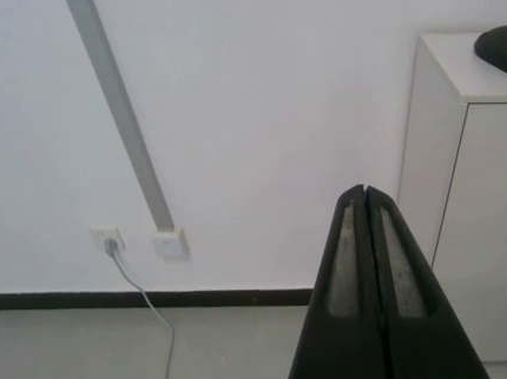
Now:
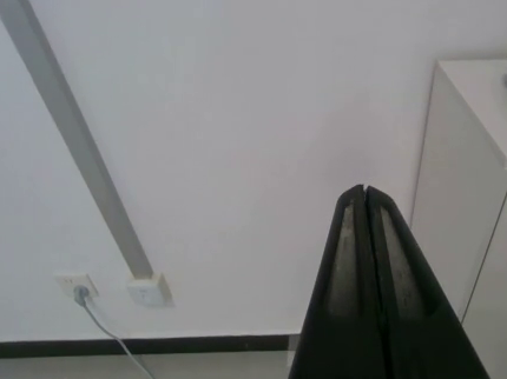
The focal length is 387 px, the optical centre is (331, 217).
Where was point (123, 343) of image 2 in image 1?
[146, 295]
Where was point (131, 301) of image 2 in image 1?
[154, 255]
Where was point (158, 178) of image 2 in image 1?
[184, 138]
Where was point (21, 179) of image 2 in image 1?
[68, 138]
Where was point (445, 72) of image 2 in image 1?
[425, 43]
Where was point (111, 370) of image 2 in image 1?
[134, 320]
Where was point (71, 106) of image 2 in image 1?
[114, 73]
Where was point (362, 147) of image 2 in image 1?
[357, 111]
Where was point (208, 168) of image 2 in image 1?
[226, 130]
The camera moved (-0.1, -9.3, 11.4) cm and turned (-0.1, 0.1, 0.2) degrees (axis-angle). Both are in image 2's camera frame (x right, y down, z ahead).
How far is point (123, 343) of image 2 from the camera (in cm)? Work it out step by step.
In image 1: (146, 295)
Lens distortion: small
Corrected for the turn = (146, 295) rotated by (0.1, -0.1, -0.2) degrees = (146, 295)
Disparity in y = 295 - 343 = -48 px
Pixels from centre = 295 - 217 = 78 px
Depth = (focal length · move down - pixels from centre · move ahead) / disparity = (387 · (-9.3) - 78 · 11.4) / (-48) = (-3599.1 - 889.2) / (-48) = -4488.3 / (-48) = 93.5 cm
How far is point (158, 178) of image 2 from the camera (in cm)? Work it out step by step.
In image 1: (184, 138)
Lens distortion: small
Corrected for the turn = (184, 138) rotated by (0.1, -0.1, -0.2) degrees = (183, 138)
Disparity in y = 138 - 178 = -40 px
Pixels from centre = 138 - 217 = -79 px
Depth = (focal length · move down - pixels from centre · move ahead) / disparity = (387 · (-9.3) - (-79) · 11.4) / (-40) = (-3599.1 - (-900.6)) / (-40) = -2698.5 / (-40) = 67.5 cm
